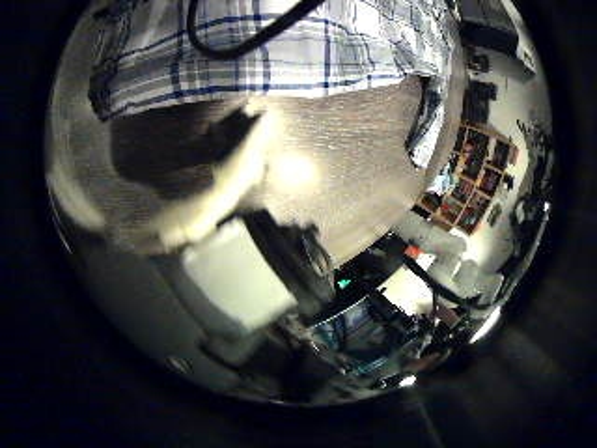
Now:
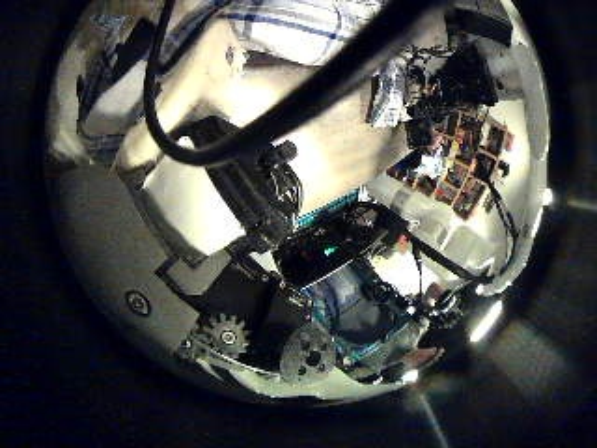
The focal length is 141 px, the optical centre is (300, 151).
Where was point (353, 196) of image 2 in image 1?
hidden
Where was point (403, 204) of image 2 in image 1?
[422, 241]
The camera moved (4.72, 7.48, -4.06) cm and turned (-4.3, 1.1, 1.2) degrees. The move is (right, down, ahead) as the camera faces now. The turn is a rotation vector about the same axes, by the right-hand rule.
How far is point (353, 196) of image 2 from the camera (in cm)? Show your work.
In image 1: hidden, so can't triangulate
Depth: about 47.7 cm
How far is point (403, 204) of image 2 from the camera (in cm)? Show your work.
In image 1: (422, 241)
Lens distortion: too large to triangulate
Depth: about 33.9 cm
